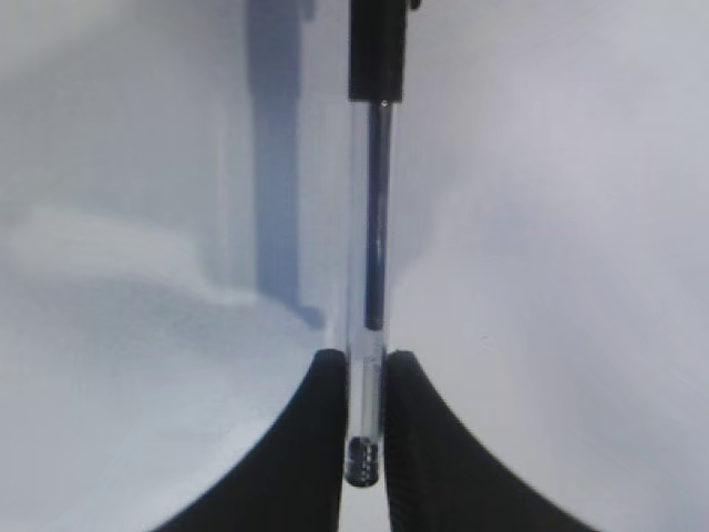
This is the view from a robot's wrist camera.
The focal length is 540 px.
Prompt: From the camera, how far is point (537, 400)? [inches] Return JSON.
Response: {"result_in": 6.6}

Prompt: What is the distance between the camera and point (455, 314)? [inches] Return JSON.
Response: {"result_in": 6.2}

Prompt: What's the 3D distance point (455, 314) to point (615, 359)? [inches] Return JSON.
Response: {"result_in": 2.2}

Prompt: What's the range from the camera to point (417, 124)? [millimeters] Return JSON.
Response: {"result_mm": 141}

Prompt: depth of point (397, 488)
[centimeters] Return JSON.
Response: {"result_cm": 9.6}

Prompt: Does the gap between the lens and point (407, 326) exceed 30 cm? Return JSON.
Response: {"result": false}

